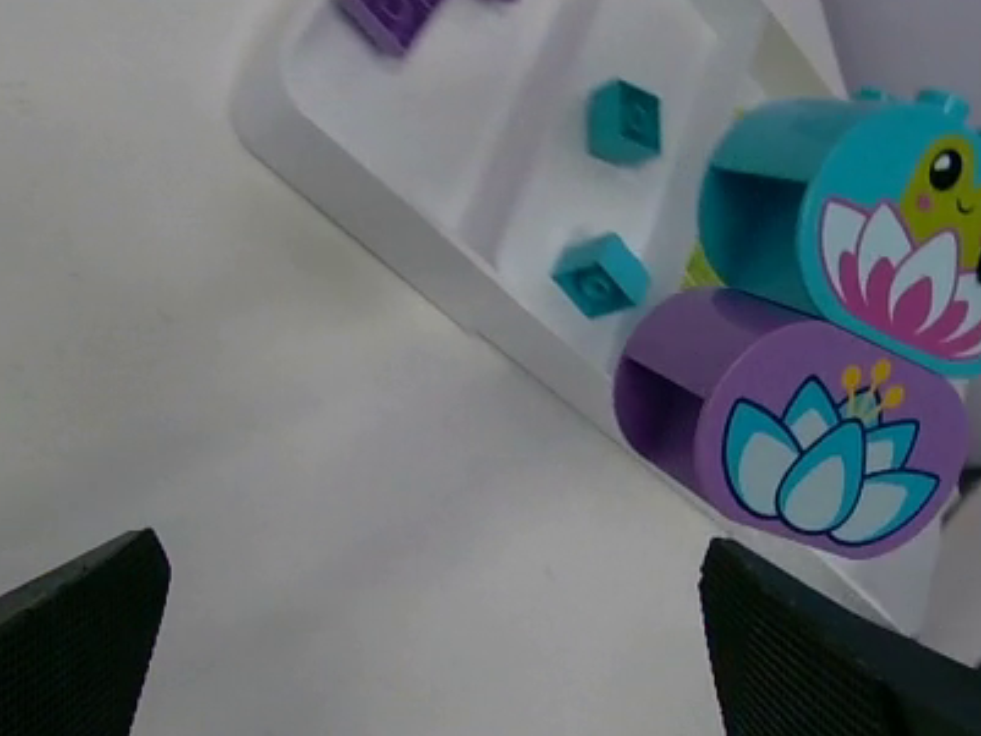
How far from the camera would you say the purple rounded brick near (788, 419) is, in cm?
~16.3 centimetres

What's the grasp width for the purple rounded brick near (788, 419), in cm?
~3.7 centimetres

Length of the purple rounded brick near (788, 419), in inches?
~2.6 inches

